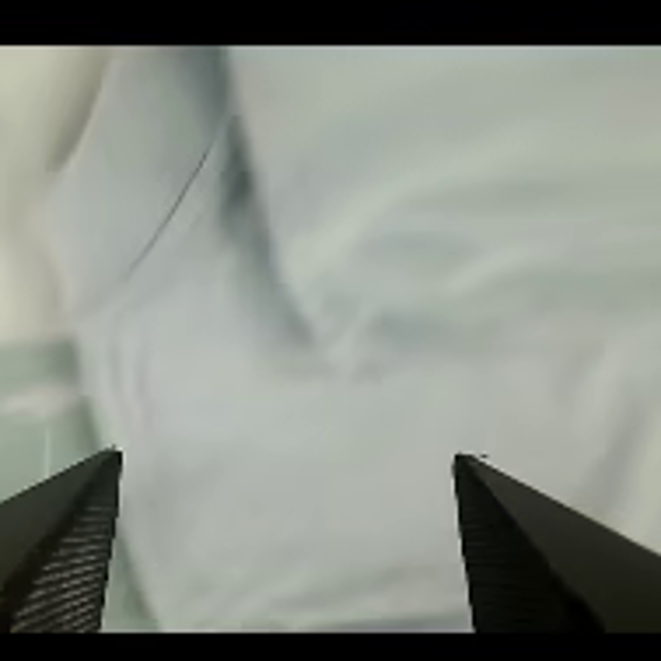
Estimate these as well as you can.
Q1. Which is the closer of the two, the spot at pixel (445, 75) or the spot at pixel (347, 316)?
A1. the spot at pixel (445, 75)

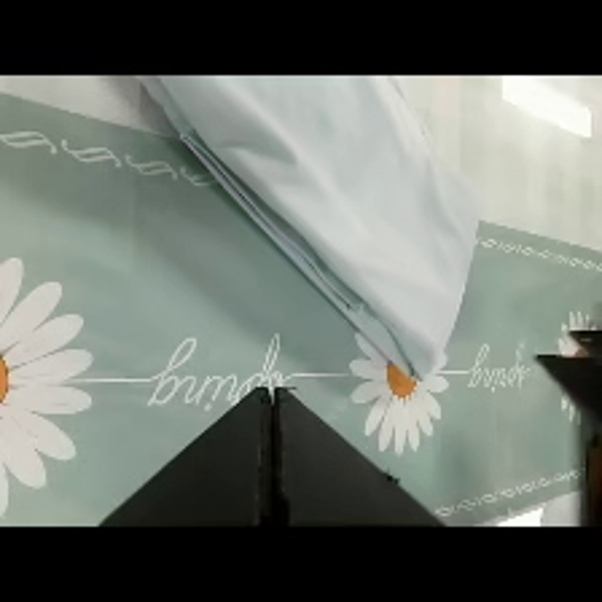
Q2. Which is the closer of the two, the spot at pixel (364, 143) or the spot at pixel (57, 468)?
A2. the spot at pixel (57, 468)

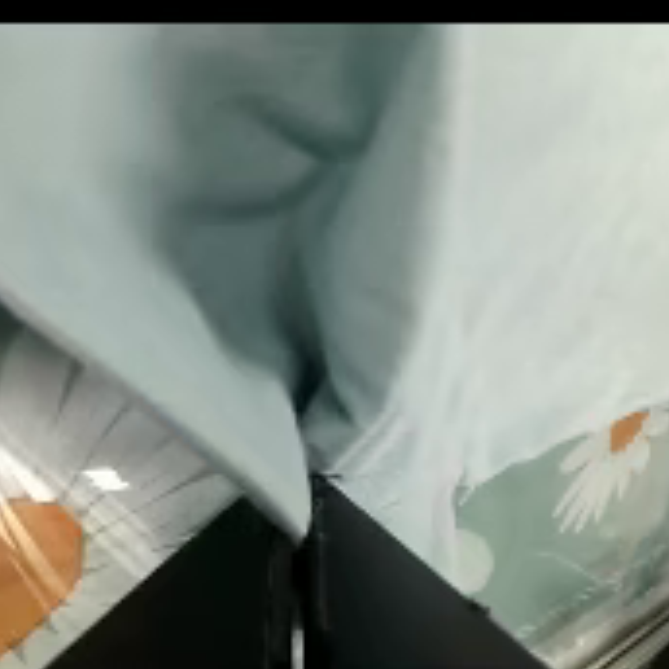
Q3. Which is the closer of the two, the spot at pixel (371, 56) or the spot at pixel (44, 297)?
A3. the spot at pixel (44, 297)

